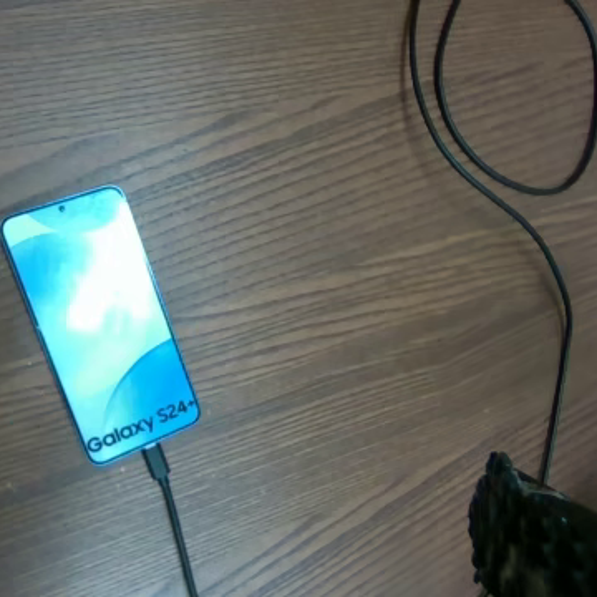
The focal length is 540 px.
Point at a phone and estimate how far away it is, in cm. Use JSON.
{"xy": [68, 239], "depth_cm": 31.7}
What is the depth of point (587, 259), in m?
0.46
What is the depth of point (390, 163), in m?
0.40
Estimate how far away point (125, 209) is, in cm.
32.6
